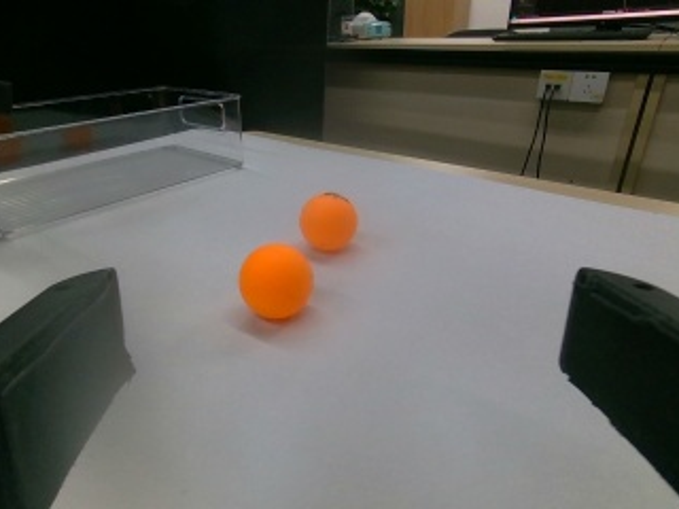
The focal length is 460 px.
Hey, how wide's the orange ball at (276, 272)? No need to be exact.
Around 4 centimeters, I'd say.
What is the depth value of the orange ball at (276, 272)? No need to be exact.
The depth is 23 centimeters.
